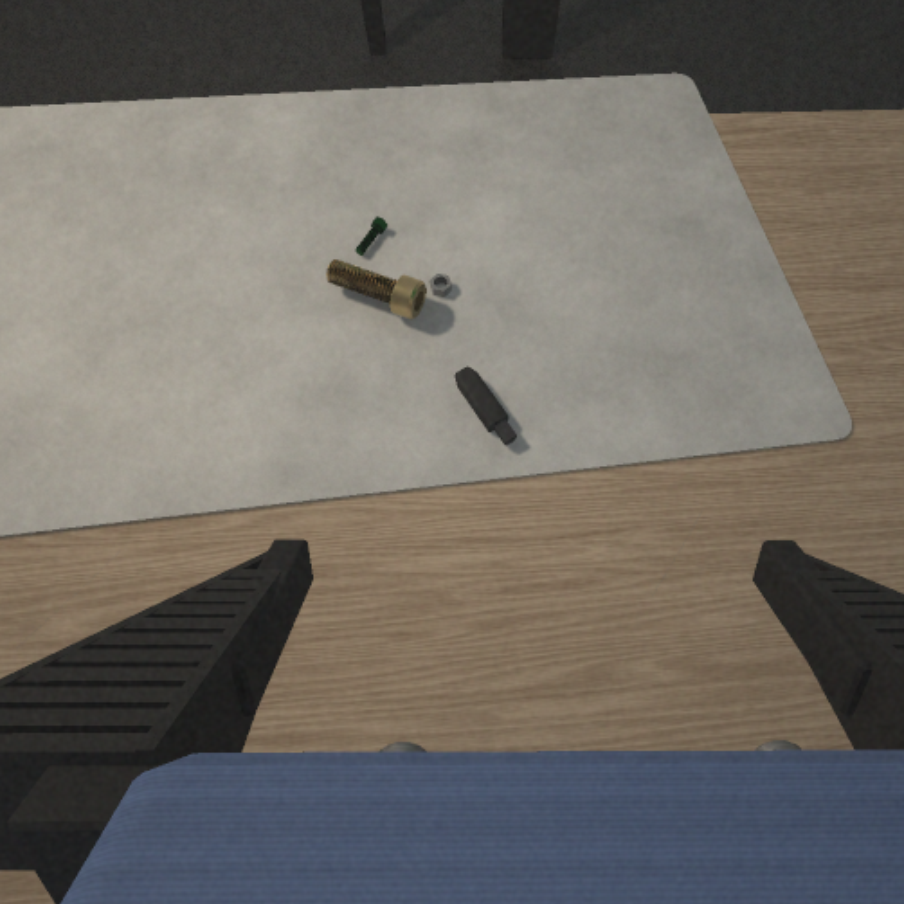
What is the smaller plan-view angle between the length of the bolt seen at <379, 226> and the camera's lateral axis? 64 deg
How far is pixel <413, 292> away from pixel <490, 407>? 8.4 cm
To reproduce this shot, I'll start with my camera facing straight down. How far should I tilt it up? 20 deg
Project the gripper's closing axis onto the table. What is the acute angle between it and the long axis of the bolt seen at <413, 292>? 22 deg
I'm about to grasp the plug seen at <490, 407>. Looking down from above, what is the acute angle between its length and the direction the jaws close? 57 deg
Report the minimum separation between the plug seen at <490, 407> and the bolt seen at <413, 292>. 4.8 cm
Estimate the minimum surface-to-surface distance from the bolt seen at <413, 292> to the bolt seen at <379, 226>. 1.8 cm
